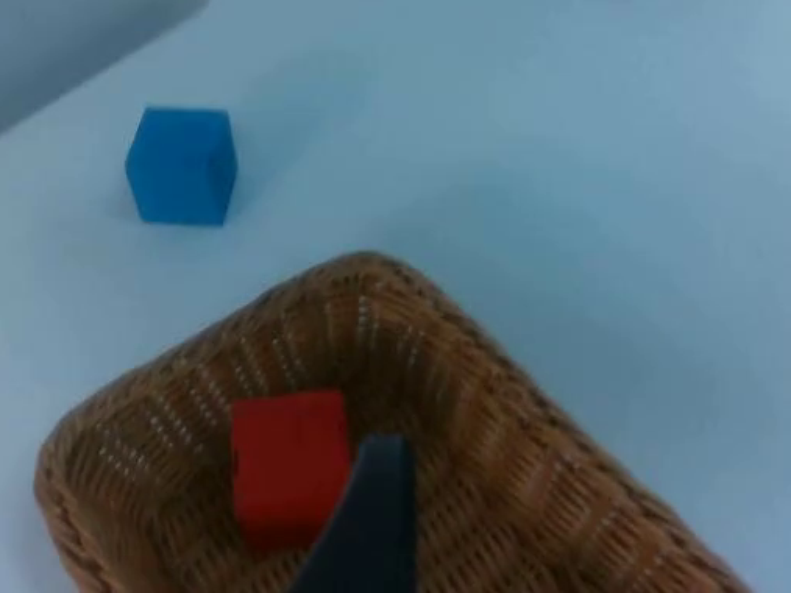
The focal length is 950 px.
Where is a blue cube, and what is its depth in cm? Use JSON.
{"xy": [183, 167], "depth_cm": 54.0}
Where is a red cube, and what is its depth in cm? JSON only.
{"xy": [284, 467], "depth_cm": 40.2}
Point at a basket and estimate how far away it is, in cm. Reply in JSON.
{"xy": [515, 408], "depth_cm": 42.1}
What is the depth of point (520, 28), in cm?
69.1
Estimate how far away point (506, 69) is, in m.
0.663
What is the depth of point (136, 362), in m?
0.514
